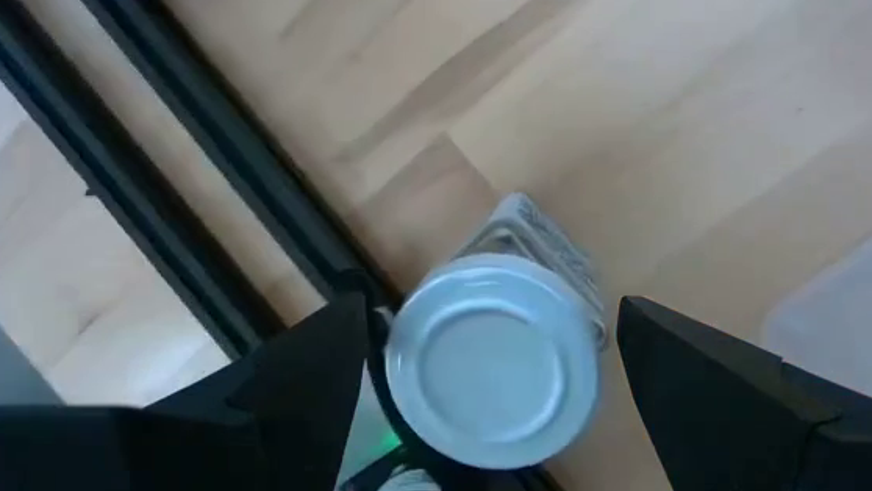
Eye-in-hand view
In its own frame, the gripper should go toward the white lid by 0.1cm to the right and 0.3cm down.
